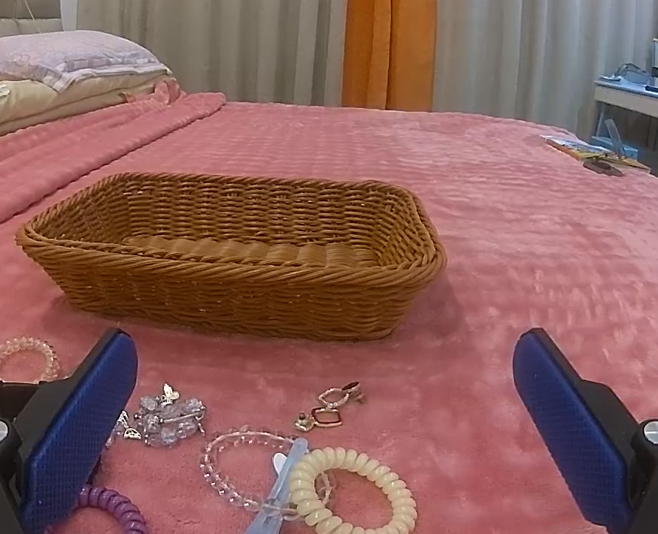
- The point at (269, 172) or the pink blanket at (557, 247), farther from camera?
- The point at (269, 172).
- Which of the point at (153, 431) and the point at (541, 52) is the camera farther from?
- The point at (541, 52).
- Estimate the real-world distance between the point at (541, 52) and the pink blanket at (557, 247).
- 1.849 meters.
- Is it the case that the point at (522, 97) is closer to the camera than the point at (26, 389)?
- Nope.
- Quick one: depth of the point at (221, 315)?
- 0.287 meters.
